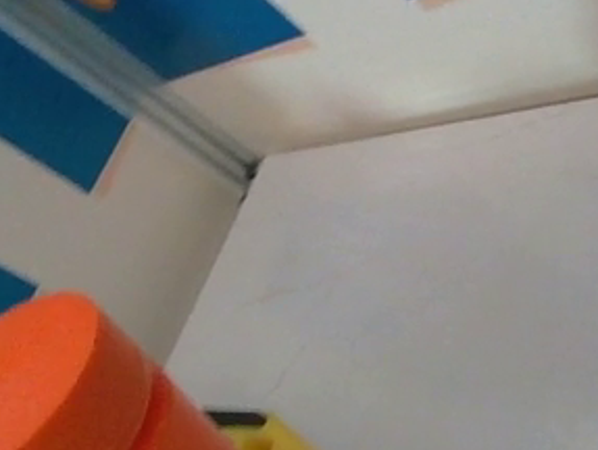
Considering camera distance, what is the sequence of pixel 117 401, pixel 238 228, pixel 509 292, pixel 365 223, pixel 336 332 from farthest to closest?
1. pixel 238 228
2. pixel 365 223
3. pixel 336 332
4. pixel 509 292
5. pixel 117 401

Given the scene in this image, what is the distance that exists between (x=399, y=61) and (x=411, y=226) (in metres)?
0.14

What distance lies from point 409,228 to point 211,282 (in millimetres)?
273

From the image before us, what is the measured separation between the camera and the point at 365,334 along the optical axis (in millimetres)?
651

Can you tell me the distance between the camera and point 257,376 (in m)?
0.73

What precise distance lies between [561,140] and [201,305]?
0.42 meters

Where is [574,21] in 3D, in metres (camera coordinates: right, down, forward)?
(0.194, -0.144, 0.561)

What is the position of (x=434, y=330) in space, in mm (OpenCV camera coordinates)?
(100, 77, 596)

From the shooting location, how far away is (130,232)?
0.92m

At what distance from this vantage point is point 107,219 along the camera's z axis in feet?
2.96

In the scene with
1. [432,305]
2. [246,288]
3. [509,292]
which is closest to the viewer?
[509,292]

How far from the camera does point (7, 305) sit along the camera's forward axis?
0.83m

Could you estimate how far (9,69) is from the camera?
0.84 m

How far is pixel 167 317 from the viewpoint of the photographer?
37.04 inches

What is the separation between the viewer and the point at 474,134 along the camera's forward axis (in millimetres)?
683

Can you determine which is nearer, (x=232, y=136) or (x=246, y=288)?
(x=246, y=288)

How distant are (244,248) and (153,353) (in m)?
0.17

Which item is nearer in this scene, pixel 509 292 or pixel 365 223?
pixel 509 292

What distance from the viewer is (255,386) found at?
72.1 cm

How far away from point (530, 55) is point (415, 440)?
0.30 metres

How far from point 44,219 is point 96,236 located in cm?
5.8

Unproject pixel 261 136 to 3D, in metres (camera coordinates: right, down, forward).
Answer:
(-0.040, -0.100, 0.930)

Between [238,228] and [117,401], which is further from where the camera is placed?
[238,228]
